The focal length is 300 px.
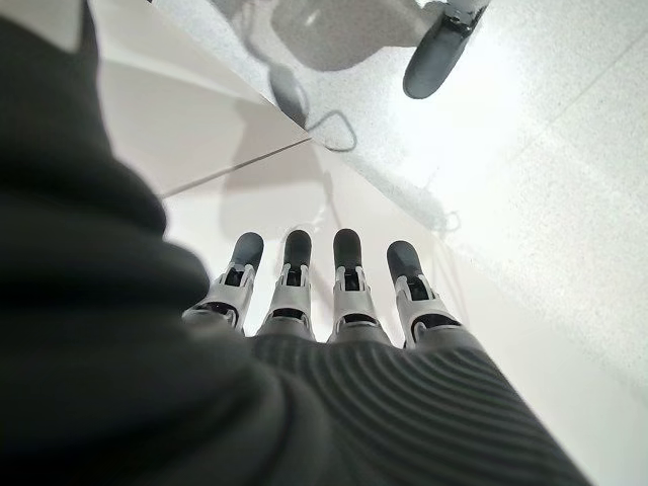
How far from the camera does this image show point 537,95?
18.59 inches

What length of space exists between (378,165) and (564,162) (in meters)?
0.303

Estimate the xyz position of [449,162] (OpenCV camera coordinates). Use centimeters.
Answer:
(27.1, -15.0, 54.4)

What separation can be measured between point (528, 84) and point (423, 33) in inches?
7.18

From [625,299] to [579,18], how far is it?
50.3 centimetres

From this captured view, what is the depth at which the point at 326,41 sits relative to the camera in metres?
0.510

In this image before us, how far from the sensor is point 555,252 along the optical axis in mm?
562

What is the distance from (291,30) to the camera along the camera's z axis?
516 mm

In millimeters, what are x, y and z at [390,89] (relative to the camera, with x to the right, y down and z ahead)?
(158, -269, 518)

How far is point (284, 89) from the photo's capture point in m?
0.556

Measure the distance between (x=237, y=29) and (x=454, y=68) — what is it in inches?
14.84

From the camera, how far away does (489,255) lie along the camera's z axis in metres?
0.595

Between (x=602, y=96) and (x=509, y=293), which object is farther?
(x=509, y=293)

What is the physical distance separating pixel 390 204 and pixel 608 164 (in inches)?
14.22

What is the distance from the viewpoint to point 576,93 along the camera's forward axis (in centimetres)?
45.7

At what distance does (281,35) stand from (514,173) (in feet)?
1.550

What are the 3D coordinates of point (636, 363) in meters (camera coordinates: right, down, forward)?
(0.698, 0.245, 0.598)

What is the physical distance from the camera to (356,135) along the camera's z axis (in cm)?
56.0

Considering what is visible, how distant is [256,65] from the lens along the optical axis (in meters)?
0.550

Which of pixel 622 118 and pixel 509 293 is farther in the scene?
pixel 509 293
